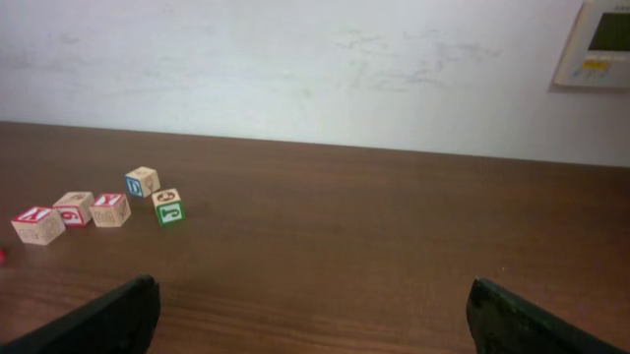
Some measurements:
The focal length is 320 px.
(1) Say the depth of the point at (595,84). [cm]
Solution: 53.6 cm
(2) Say the depth of the point at (579,285). [cm]
Solution: 33.5 cm
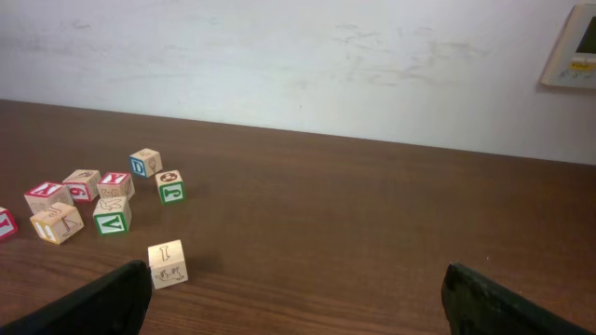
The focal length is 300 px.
(3) Say the depth of the point at (62,126). [cm]
Solution: 60.0 cm
(4) Say the depth of the point at (202,52). [cm]
Solution: 59.8 cm
